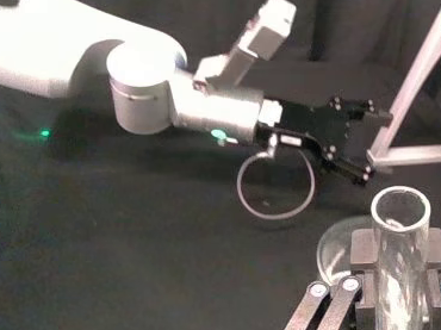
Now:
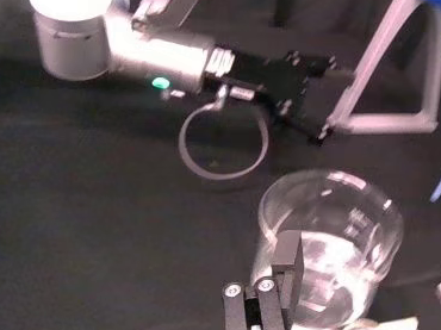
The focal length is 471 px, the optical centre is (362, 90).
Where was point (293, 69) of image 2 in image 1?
[336, 115]
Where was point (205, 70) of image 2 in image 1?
[258, 121]
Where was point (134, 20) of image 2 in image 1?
[194, 82]
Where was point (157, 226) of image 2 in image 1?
[220, 265]
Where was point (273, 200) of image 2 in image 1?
[328, 244]
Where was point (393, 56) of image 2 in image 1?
[426, 82]
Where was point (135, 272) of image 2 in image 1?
[204, 309]
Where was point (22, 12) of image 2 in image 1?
[96, 74]
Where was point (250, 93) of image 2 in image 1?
[298, 140]
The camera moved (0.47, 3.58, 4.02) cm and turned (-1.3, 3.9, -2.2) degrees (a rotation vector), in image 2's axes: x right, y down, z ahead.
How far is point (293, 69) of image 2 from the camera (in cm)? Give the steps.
Match in image 1: (336, 115)
Lens distortion: small
Corrected for the turn = (336, 115) rotated by (1.3, -3.9, 2.2) degrees = (303, 103)
Disparity in y = 103 − 69 = 34 px
Pixels from centre = 103 − 90 = 13 px
Depth = (focal length × move down − pixels from centre × move ahead) / disparity = (471 × 3.58 − 13 × 4.02) / 34 = (1686.18 − 52.26) / 34 = 1633.92 / 34 = 48.1 cm
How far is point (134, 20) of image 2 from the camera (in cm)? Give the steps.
Match in image 1: (194, 82)
Lens distortion: small
Corrected for the turn = (194, 82) rotated by (1.3, -3.9, 2.2) degrees = (157, 64)
Disparity in y = 64 − 20 = 44 px
Pixels from centre = 64 − 90 = -26 px
Depth = (focal length × move down − pixels from centre × move ahead) / disparity = (471 × 3.58 − (-26) × 4.02) / 44 = (1686.18 − (-104.52)) / 44 = 1790.7 / 44 = 40.7 cm
